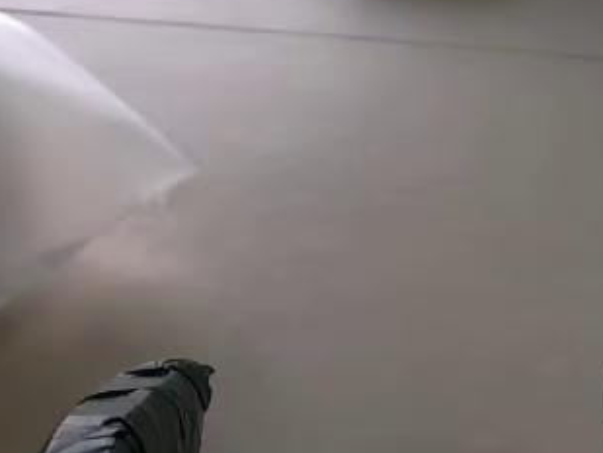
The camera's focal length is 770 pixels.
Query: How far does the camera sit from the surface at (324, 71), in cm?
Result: 31.4 cm or so.
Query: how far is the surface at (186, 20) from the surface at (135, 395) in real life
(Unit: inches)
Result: Looks like 11.8 in.
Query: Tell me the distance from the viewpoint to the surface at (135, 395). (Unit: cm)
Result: It's 8.1 cm away.
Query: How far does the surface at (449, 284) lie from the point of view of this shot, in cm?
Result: Estimated at 20.0 cm.
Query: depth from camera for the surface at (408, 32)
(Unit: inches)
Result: Estimated at 13.5 in.
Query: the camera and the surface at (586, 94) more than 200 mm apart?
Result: Yes.
